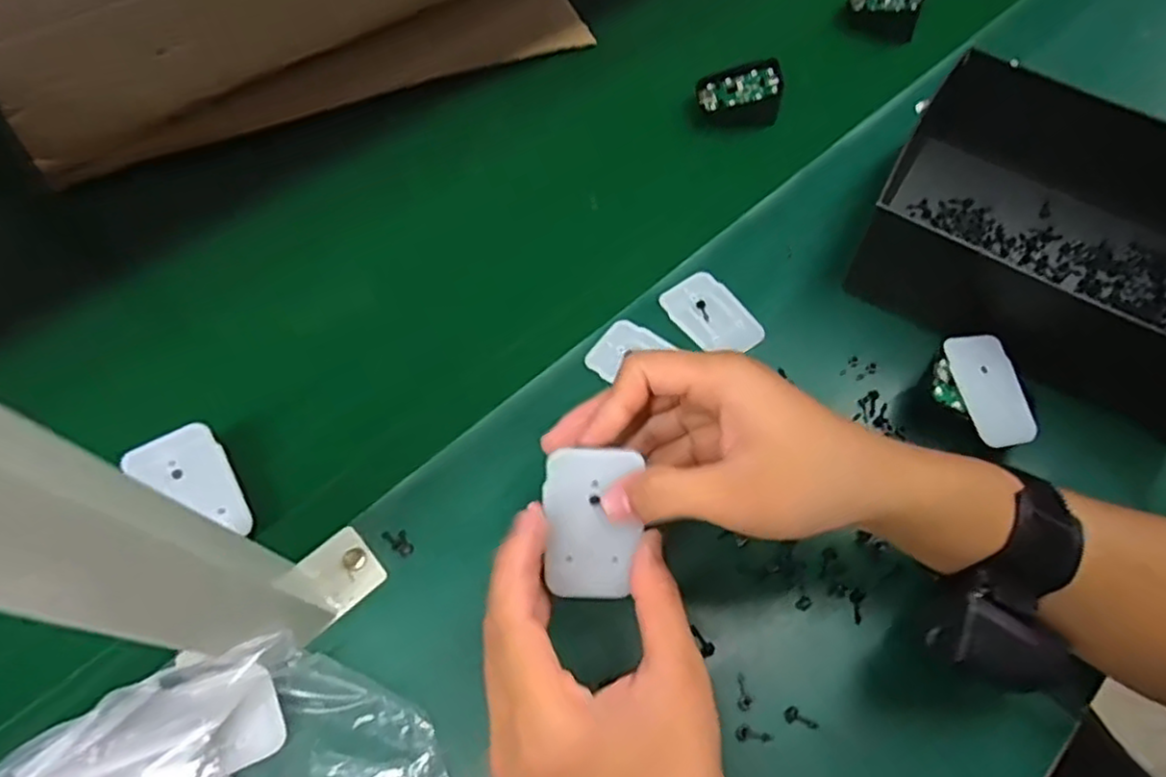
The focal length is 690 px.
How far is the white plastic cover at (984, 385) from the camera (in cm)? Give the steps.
Opposite edges: (968, 336), (1014, 446)
Physical size ≈ 7.1 cm
Size in the image = √((1014 - 968)² + (446 - 336)²) = 119 px
Depth = focal length × physical size / size in the image = 690 × 7.1 / 119 = 41.2 cm
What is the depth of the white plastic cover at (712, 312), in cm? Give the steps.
Opposite edges: (680, 282), (745, 352)
Physical size ≈ 6.5 cm
Size in the image = √((745 - 680)² + (352 - 282)²) = 96 px
Depth = focal length × physical size / size in the image = 690 × 6.5 / 96 = 46.7 cm
